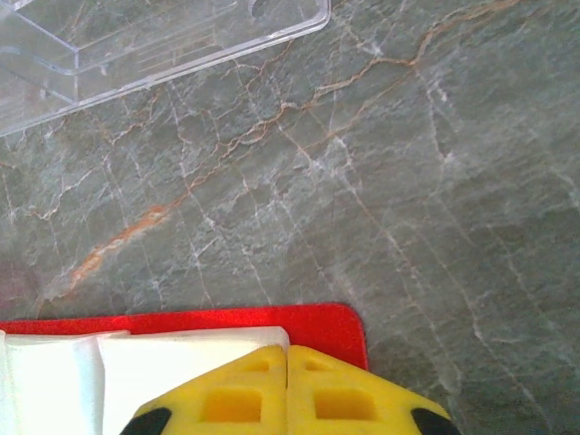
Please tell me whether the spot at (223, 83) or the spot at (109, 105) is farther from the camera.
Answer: The spot at (109, 105)
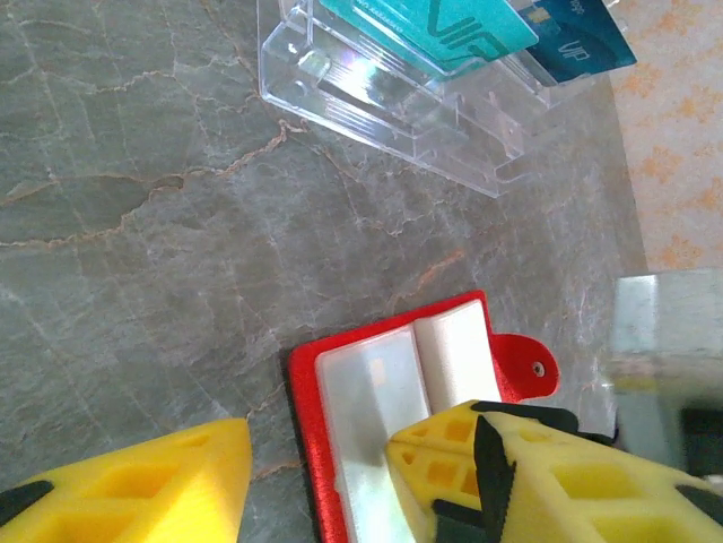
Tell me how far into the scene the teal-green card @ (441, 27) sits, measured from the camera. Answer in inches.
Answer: 7.4 inches
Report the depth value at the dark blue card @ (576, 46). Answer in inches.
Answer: 9.5 inches
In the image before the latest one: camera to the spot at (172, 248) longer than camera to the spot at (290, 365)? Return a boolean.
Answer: True
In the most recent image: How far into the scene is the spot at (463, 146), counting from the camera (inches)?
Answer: 10.8 inches
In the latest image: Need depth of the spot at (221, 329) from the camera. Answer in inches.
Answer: 5.9 inches
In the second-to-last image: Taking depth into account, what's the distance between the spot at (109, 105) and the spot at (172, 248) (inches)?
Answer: 2.3 inches
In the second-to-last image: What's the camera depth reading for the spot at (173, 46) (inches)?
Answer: 4.7 inches
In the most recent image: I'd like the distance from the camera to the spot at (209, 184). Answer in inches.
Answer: 6.1 inches
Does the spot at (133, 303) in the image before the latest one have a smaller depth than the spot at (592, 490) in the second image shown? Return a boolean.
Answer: False
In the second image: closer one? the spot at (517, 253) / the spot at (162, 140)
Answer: The spot at (162, 140)
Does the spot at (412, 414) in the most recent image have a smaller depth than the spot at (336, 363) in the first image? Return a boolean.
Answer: False
